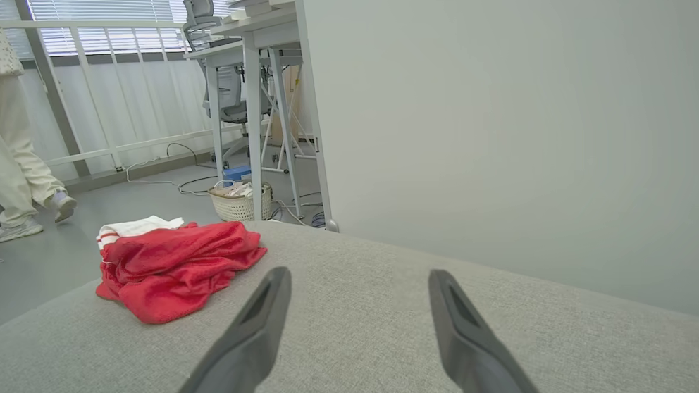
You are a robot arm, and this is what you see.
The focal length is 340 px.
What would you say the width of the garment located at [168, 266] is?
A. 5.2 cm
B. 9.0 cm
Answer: B.
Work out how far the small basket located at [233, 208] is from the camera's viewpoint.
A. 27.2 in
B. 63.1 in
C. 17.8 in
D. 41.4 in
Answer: B.
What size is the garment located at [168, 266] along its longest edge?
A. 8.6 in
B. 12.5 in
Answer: A.
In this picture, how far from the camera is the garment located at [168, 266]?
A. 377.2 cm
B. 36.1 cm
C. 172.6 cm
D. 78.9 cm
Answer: B.
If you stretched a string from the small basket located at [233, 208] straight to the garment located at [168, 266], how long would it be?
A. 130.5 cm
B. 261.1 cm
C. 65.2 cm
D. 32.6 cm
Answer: A.
